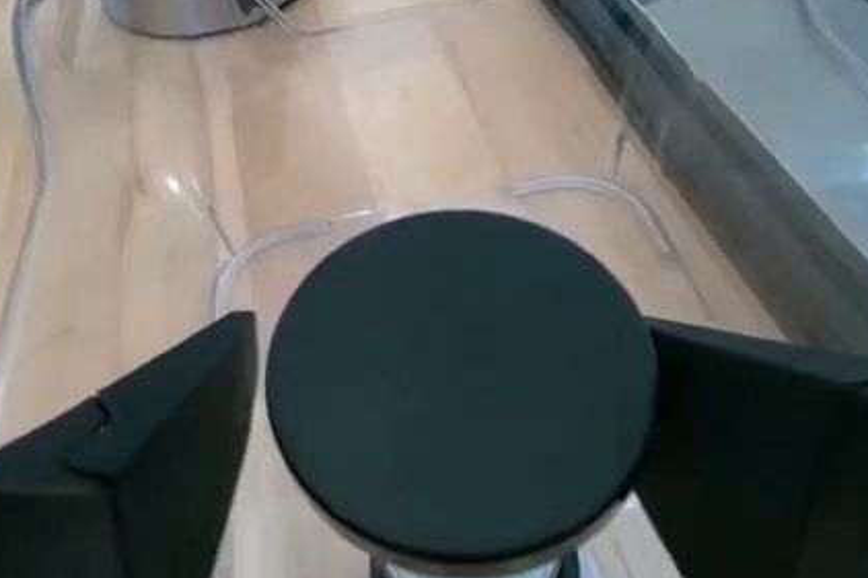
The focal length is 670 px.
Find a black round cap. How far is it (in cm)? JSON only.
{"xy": [461, 360], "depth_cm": 7.8}
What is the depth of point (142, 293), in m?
0.227
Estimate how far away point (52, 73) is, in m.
0.321
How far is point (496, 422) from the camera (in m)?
0.073
